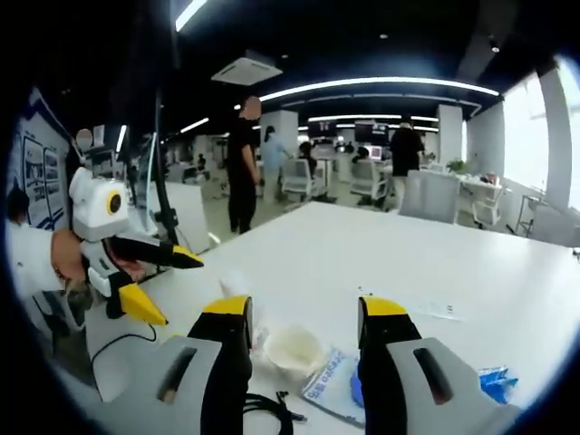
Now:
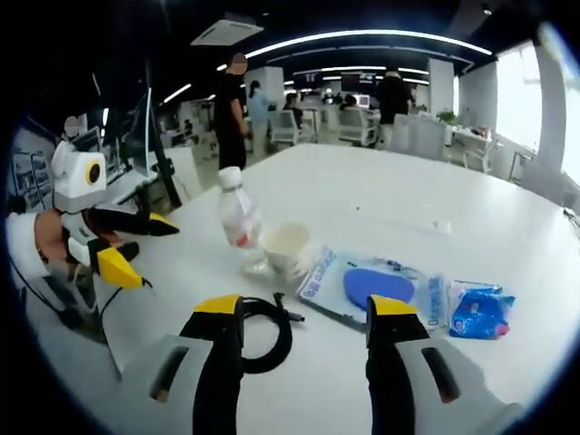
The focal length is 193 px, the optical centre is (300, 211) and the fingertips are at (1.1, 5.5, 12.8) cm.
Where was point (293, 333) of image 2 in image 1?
[295, 429]
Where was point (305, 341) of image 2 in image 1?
out of view
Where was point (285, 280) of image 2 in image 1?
[289, 381]
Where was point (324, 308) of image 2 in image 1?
[328, 410]
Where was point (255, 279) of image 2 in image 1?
[259, 370]
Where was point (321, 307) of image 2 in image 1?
[325, 408]
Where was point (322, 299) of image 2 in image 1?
[326, 400]
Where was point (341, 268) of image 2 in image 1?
[348, 369]
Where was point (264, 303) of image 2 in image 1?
[266, 400]
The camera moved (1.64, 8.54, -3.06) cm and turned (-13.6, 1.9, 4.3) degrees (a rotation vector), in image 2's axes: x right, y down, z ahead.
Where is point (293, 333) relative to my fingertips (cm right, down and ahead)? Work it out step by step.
In image 1: (295, 429)
Lens distortion: too large to triangulate
Estimated depth ≈ 21.3 cm
Right of the camera ≈ -0.9 cm
Down from the camera ≈ 16.0 cm
Offset = (right, down, depth) - fingertips = (-0.9, 16.0, 21.3) - (1.1, 5.5, 12.8) = (-2.0, 10.5, 8.5) cm
Would the fingertips close on that exact spot? no
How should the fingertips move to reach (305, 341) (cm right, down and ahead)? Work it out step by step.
In image 1: out of view, so can't triangulate
Estimated depth ≈ 20.3 cm
Right of the camera ≈ 0.7 cm
Down from the camera ≈ 16.5 cm
Offset = (right, down, depth) - fingertips = (0.7, 16.5, 20.3) - (1.1, 5.5, 12.8) = (-0.4, 11.0, 7.5) cm
Would the fingertips close on that exact spot? no
